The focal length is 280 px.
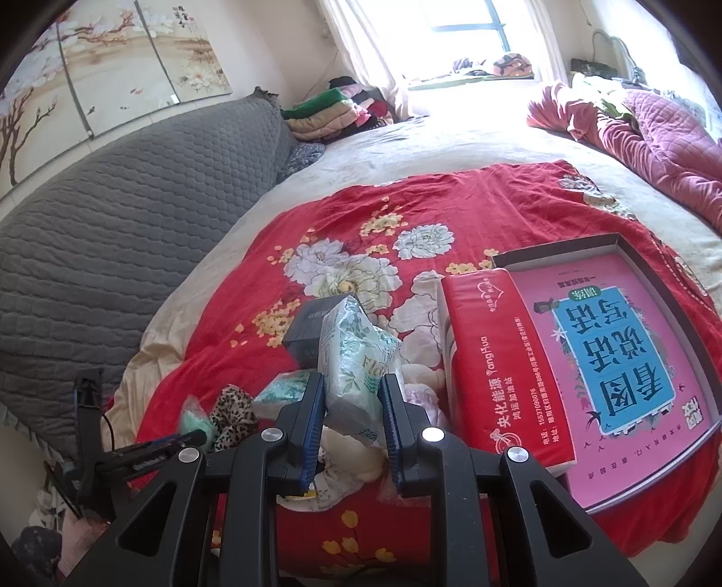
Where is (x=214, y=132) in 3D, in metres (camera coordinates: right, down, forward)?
(-0.646, -0.804, 0.966)

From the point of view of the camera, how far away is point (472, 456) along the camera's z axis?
0.225 ft

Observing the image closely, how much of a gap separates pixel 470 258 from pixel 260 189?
1.134 metres

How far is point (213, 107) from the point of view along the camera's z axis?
1062 mm

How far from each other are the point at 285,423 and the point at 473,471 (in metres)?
0.059

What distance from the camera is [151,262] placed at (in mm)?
647

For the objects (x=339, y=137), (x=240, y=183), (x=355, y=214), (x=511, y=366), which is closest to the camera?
(x=511, y=366)

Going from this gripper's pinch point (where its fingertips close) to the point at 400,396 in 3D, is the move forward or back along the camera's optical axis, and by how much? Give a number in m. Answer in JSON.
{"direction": "back", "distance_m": 0.030}

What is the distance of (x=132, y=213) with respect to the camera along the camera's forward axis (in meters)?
0.597

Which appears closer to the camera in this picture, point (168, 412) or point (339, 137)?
point (168, 412)

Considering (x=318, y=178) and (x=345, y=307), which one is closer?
(x=345, y=307)

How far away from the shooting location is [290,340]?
30.1 centimetres

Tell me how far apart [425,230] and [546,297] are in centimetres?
26.1

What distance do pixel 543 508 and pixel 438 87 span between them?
310.6 cm

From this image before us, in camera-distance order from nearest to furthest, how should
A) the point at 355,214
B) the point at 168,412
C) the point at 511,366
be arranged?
the point at 511,366, the point at 168,412, the point at 355,214

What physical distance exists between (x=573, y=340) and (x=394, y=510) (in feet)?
0.795

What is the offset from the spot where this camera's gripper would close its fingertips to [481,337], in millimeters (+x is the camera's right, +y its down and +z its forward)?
(90, -16, 57)

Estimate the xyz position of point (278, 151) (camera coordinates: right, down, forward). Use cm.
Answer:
(-45.3, -92.3, 140.4)

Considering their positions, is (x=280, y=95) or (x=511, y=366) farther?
(x=280, y=95)

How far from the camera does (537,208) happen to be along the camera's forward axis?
39.3 cm

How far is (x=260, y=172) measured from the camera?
121.6 centimetres

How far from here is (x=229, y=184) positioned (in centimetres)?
101.1

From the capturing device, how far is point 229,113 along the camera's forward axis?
3.570 ft

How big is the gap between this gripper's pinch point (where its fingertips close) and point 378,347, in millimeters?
26

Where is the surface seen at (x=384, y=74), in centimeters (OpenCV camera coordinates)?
(25.6, -211.5, 184.7)

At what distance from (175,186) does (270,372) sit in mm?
834

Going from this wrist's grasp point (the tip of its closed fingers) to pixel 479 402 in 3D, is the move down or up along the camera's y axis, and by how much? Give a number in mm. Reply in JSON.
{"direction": "down", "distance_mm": 22}
